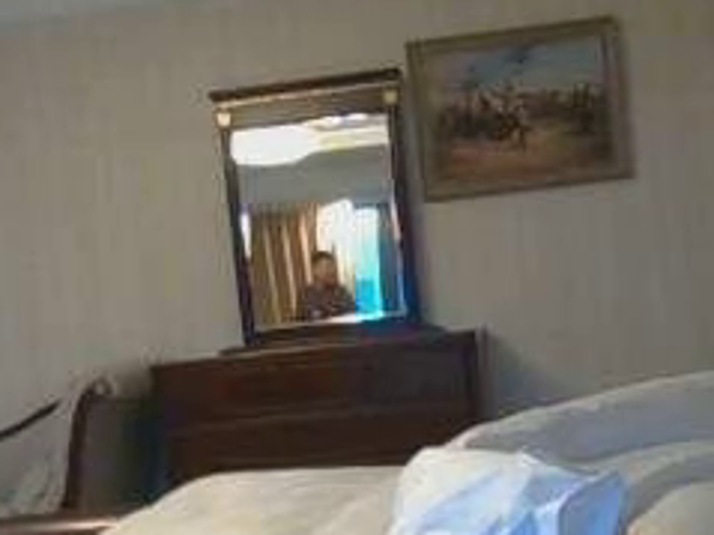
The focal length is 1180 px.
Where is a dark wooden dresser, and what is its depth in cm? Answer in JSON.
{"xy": [348, 399], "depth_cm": 400.3}
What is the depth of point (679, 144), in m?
4.342
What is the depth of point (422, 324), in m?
4.429
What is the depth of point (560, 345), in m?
4.408
